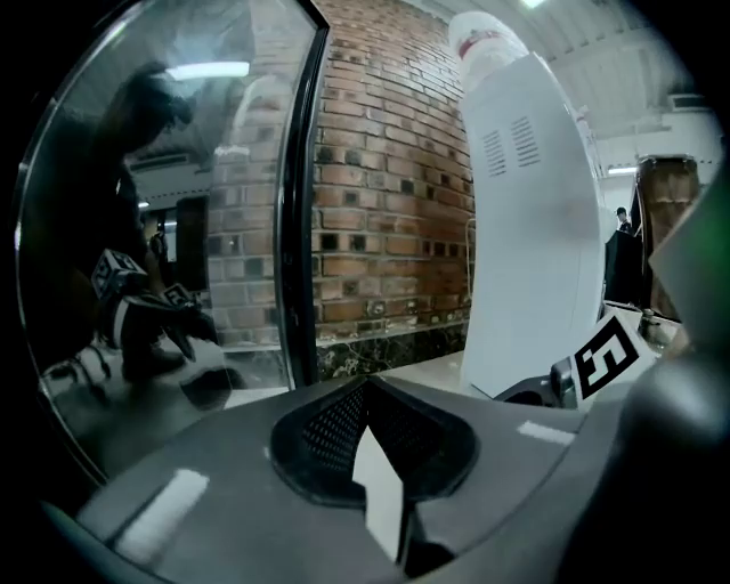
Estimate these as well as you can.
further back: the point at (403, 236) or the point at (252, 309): point at (403, 236)
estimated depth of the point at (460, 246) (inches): 21.6
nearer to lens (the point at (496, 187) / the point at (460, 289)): point at (496, 187)
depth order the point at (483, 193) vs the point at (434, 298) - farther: point at (434, 298)
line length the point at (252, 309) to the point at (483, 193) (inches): 24.7
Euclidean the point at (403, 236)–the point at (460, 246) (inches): 9.3
